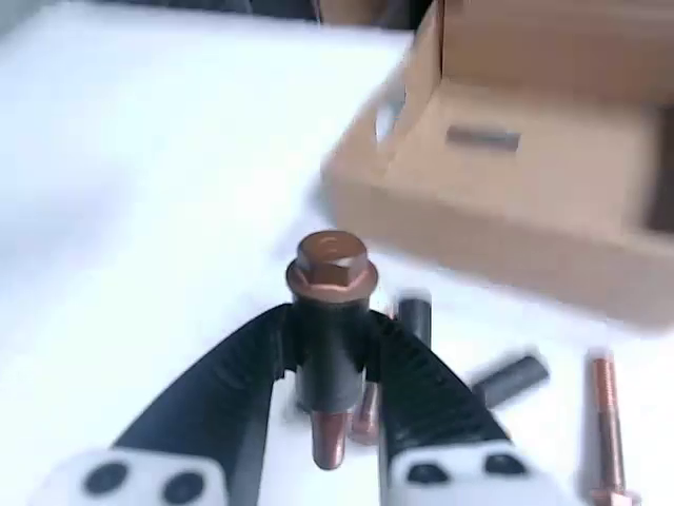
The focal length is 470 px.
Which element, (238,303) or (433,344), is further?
(238,303)

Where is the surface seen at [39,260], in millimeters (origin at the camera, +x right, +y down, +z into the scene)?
(-218, 6, 338)

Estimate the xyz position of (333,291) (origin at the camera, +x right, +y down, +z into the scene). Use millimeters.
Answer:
(-3, 10, 119)

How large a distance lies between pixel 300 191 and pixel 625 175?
0.687 ft

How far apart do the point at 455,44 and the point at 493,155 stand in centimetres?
9.1

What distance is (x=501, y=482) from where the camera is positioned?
0.246 ft

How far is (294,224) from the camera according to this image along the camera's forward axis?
1.048 ft

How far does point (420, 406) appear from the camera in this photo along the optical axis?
0.096 meters

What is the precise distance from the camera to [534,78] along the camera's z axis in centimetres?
33.4

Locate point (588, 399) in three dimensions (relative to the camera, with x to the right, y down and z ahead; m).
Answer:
(0.112, 0.068, 0.221)

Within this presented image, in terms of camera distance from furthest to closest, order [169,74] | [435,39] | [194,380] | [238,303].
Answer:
[169,74]
[435,39]
[238,303]
[194,380]

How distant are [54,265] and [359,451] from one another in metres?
0.252

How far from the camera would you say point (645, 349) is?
0.230m

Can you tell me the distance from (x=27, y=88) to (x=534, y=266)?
541 millimetres

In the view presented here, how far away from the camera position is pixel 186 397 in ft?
0.310

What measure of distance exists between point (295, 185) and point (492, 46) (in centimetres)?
16.7

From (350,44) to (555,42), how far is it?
203 millimetres

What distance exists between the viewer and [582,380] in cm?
22.7

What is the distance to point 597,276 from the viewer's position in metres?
0.215

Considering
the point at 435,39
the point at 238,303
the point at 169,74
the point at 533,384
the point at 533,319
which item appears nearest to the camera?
the point at 533,384

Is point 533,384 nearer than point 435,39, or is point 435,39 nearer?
point 533,384

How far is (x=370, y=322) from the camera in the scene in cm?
13.3

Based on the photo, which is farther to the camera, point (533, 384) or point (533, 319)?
point (533, 319)
